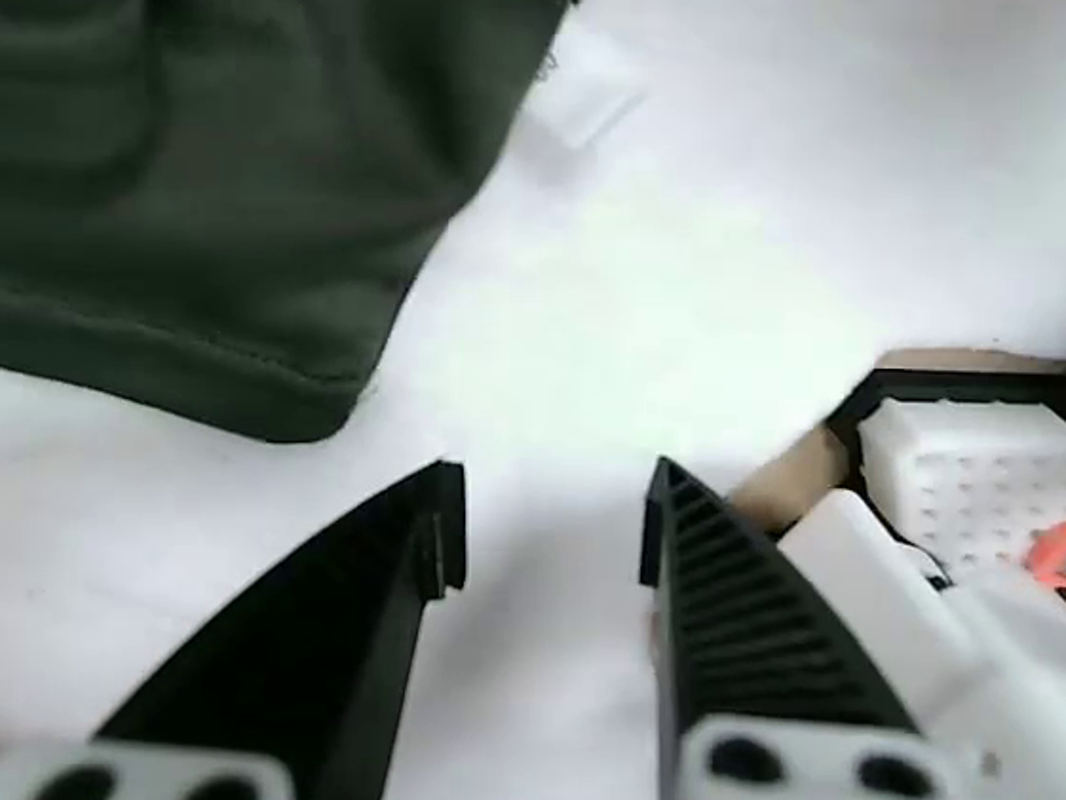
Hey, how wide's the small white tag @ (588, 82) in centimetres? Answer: About 1.7 centimetres.
